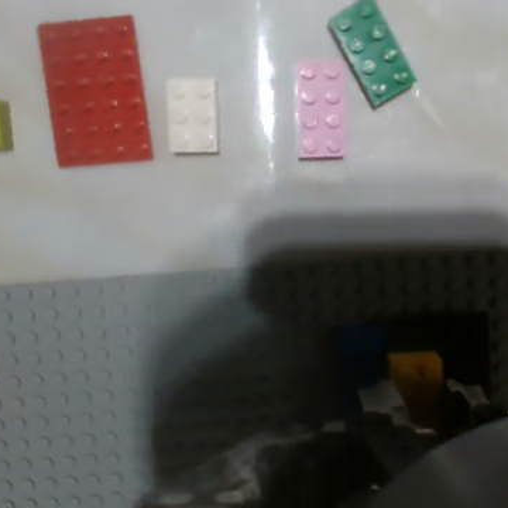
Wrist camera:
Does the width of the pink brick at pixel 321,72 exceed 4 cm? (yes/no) no
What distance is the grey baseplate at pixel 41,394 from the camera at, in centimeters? Estimated at 23.0 cm.
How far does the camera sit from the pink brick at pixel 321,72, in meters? It's about 0.214 m away.
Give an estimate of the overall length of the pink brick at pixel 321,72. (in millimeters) Roughly 33 mm.
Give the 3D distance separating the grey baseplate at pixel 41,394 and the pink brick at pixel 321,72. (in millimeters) Around 150 mm, point to point.
